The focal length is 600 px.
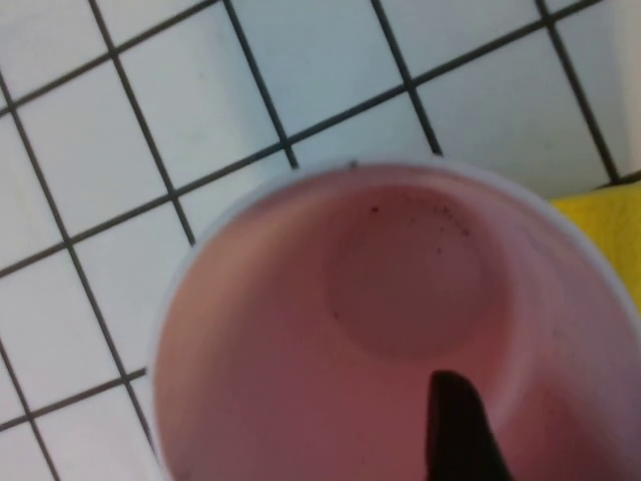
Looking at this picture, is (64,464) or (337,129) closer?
(337,129)

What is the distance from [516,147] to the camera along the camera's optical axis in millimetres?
254

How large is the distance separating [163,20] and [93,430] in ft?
0.69

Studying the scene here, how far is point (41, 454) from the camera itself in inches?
12.84

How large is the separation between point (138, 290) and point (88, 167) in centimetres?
6.6

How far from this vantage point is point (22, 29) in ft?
0.99

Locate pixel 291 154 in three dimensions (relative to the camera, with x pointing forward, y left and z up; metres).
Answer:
(0.276, 0.009, 0.042)

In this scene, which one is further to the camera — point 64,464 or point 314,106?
point 64,464

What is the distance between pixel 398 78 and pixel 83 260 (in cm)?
17.9

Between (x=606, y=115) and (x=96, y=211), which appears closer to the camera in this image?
(x=606, y=115)

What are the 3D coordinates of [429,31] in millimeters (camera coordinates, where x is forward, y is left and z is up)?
(257, -49, 91)

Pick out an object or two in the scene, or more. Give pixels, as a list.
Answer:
- cup (402, 291)

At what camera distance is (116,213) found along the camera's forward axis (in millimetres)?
303

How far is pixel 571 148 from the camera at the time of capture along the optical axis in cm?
24.9

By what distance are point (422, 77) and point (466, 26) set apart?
0.087 ft

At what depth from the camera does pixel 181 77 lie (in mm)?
286

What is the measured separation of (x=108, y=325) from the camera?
311mm

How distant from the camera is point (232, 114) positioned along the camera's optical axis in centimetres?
28.1
